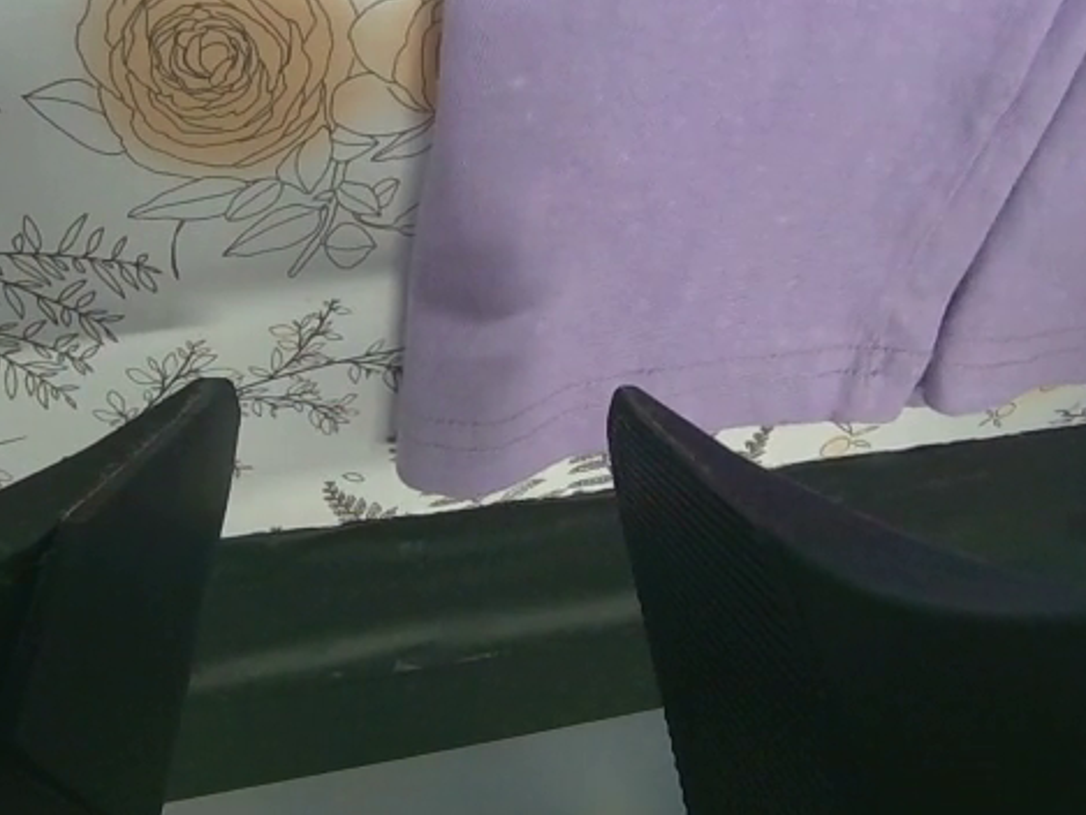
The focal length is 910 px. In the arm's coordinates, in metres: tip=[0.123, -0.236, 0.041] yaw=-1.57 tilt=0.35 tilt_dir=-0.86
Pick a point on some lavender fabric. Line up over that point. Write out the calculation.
Lavender fabric: at (813, 45)
Where the gripper would land: (373, 300)
Offset right in the picture ≈ 0.079 m
Offset up in the picture ≈ 0.044 m
Picture right, in the arm's axes = (cos(yaw), sin(yaw)) = (cos(-1.57), sin(-1.57)) = (0.001, -1.000)
Picture up, in the arm's axes = (-sin(yaw), cos(yaw)) = (1.000, 0.001)
Move = offset right × picture right + offset up × picture up = 0.079 × (0.001, -1.000) + 0.044 × (1.000, 0.001) = (0.044, -0.079) m
Goal = tip + move = (0.123, -0.236) + (0.044, -0.079) = (0.167, -0.315) m
Length of the move = √(0.044² + (-0.079)²) = 0.090 m
Lined up already (within 0.02 m)? 0.090 ≥ 0.02, so no
